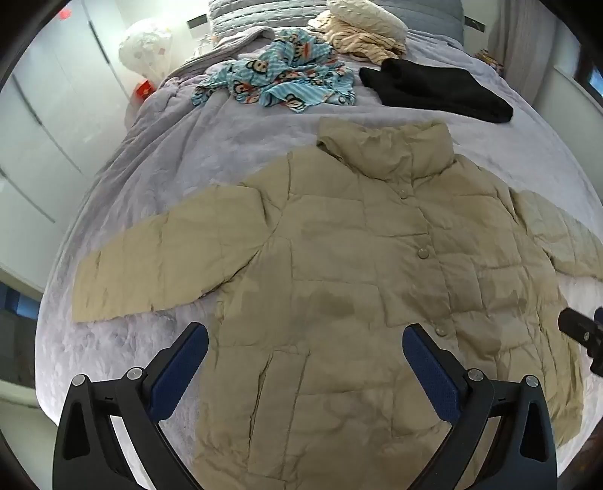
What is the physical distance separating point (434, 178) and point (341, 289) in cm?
24.3

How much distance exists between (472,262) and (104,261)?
0.60m

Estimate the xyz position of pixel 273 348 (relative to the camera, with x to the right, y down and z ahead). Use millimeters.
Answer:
(-30, 95, 231)

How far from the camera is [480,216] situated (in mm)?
279

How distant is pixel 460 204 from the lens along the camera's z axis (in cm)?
29.6

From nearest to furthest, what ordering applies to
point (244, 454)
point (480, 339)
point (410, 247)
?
1. point (244, 454)
2. point (480, 339)
3. point (410, 247)

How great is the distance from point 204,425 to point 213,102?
739mm

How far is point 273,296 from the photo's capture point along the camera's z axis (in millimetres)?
254

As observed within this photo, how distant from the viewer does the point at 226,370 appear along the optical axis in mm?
221

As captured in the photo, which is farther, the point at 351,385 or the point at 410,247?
the point at 410,247

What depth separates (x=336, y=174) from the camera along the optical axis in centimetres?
32.3

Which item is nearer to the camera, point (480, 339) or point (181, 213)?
point (480, 339)

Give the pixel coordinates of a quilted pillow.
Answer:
[245,14]

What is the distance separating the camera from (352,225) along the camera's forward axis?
298mm

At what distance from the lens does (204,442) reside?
189 millimetres

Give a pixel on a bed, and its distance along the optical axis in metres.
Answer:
[234, 150], 0.430 metres

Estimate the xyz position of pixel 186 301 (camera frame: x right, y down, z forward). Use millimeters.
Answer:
(-145, 55, 265)

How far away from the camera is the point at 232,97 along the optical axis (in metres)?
0.55

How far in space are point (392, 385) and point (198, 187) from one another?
434 mm
